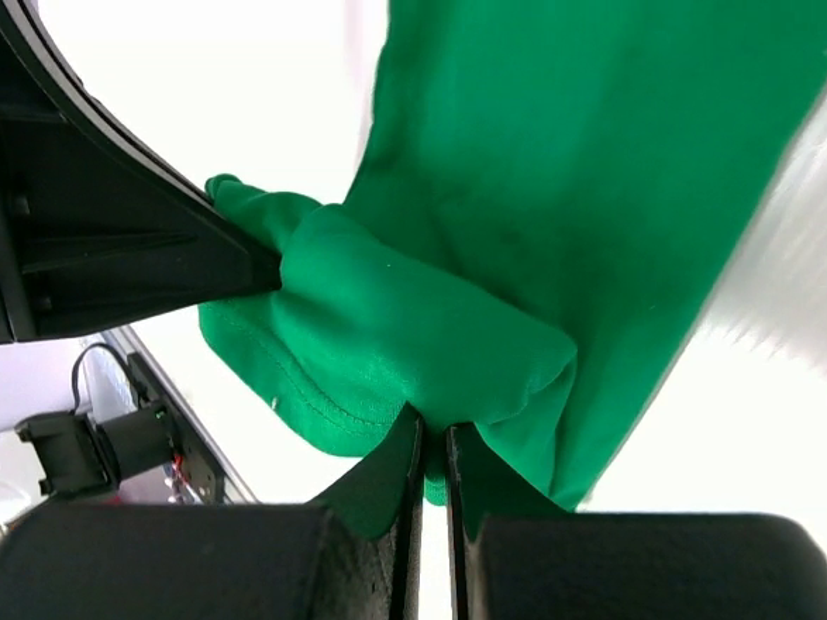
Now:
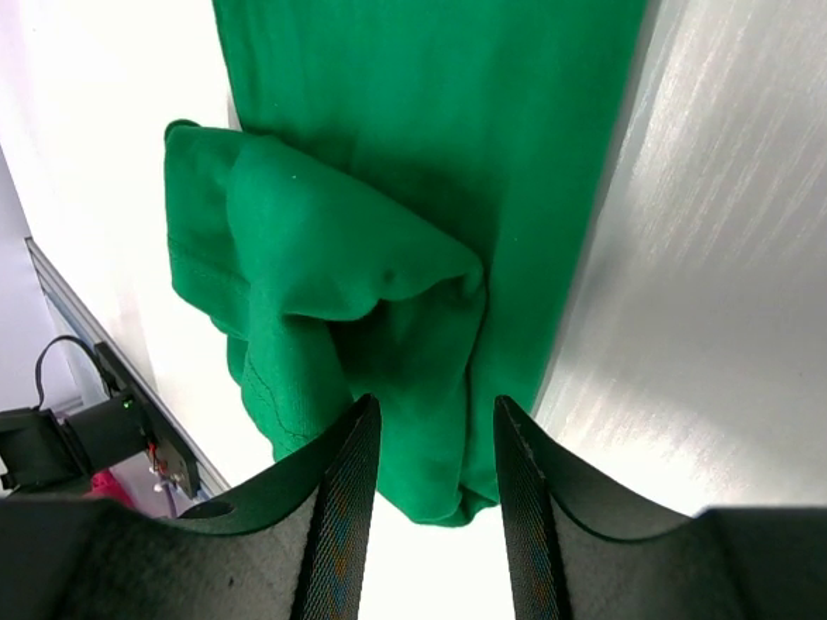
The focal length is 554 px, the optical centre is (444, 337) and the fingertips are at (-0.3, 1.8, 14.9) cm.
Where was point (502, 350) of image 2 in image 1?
[598, 413]
